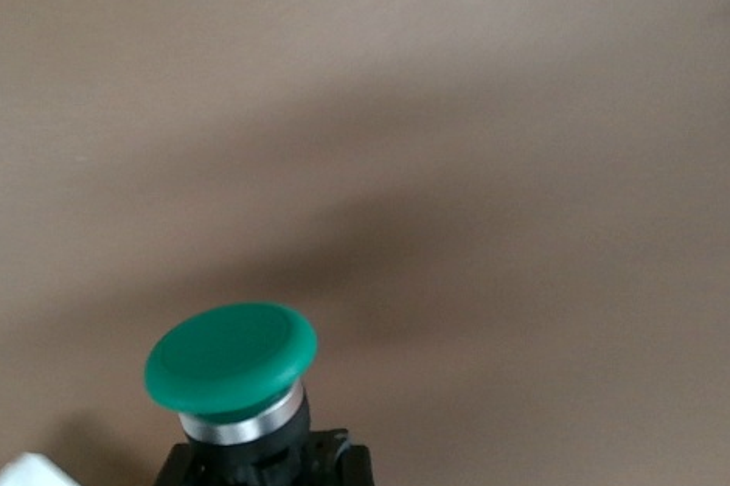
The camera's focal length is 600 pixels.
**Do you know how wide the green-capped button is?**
3.8 cm

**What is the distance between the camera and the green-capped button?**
12.9 cm

